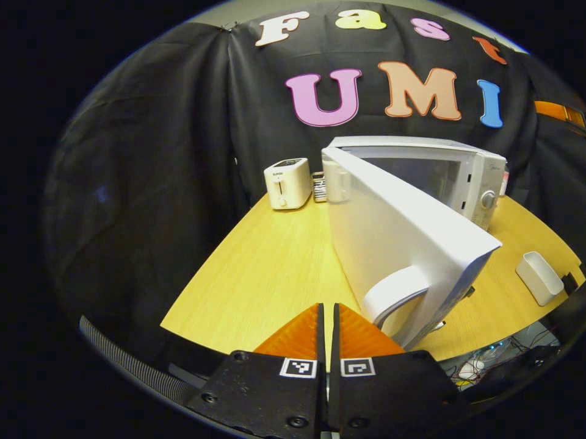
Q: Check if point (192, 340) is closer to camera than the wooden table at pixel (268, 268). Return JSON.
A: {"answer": true}
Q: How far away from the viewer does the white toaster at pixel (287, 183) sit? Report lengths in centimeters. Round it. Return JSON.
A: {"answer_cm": 60}
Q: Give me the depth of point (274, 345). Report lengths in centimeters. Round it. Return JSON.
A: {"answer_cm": 8}
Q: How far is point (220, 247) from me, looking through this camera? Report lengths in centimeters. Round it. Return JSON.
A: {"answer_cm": 51}
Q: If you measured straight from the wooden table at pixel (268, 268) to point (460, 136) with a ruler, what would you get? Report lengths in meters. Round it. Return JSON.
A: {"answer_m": 0.92}
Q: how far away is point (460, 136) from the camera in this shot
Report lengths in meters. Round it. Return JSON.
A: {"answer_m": 0.52}
